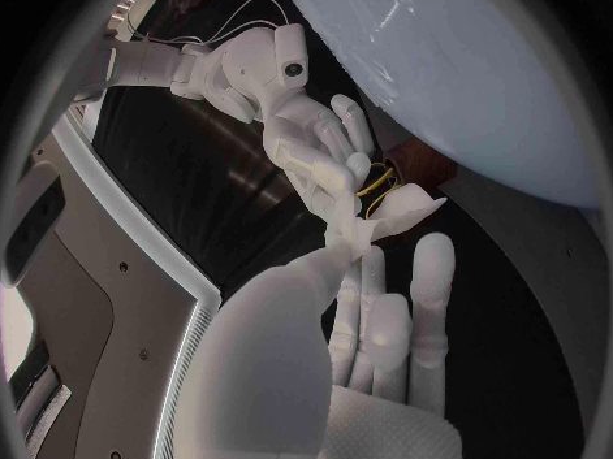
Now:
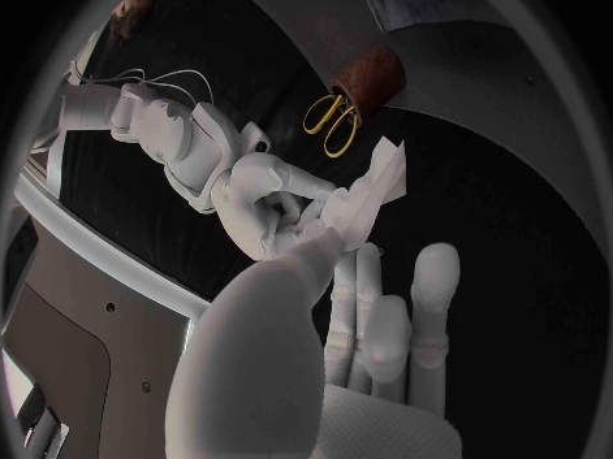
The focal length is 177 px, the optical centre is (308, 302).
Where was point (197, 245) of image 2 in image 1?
[218, 233]
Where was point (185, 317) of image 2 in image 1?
[193, 298]
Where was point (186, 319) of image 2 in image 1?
[194, 300]
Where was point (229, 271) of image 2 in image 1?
[245, 267]
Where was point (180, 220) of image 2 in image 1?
[207, 204]
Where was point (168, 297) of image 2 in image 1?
[181, 273]
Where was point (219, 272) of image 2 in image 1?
[234, 265]
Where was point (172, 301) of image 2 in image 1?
[184, 278]
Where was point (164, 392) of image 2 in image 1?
[160, 363]
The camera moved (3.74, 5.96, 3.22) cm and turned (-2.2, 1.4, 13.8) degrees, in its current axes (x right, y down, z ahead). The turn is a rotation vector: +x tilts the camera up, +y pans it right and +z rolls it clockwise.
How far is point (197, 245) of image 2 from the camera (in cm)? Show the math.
Same point in image 1: (218, 233)
Lens distortion: too large to triangulate
Depth by eye ≈ 122.1 cm
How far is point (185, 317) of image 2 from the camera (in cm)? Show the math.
Same point in image 1: (193, 298)
Lens distortion: too large to triangulate
Depth by eye ≈ 131.6 cm
